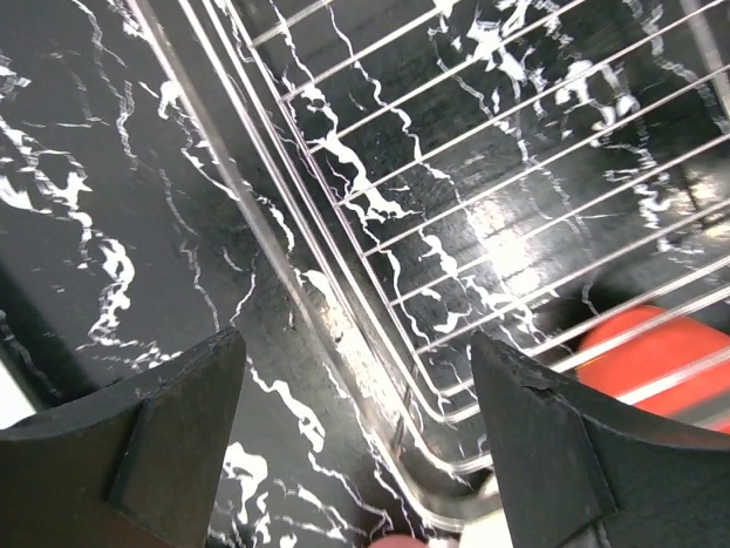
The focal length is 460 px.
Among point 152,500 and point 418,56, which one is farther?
point 418,56

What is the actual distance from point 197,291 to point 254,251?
0.044 metres

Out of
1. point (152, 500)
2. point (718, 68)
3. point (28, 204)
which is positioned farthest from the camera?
point (28, 204)

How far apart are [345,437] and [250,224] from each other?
0.144 meters

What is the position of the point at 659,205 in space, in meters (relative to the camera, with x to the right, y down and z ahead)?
(0.165, -0.038, 0.254)

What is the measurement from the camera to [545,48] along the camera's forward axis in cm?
24.5

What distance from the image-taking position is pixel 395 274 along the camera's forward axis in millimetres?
268

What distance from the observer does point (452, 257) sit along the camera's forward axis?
0.870ft

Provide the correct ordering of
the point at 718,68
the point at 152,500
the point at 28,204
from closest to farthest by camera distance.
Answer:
the point at 152,500
the point at 718,68
the point at 28,204

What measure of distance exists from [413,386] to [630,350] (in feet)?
0.397

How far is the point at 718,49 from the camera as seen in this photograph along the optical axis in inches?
9.46

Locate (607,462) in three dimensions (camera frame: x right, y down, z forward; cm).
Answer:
(3.7, 2.9, 6.9)

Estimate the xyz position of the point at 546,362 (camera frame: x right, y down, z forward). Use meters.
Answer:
(0.109, 0.053, 0.272)

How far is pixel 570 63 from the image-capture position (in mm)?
245

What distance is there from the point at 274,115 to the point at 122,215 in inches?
4.31

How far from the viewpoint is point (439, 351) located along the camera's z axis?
0.900 feet

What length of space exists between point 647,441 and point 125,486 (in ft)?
0.260

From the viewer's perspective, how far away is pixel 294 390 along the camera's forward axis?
0.283 metres

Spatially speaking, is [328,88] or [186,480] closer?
[186,480]

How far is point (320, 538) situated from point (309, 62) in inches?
11.62

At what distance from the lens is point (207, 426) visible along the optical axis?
0.112 metres

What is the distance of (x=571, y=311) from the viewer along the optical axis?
10.48 inches

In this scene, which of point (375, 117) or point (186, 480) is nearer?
point (186, 480)
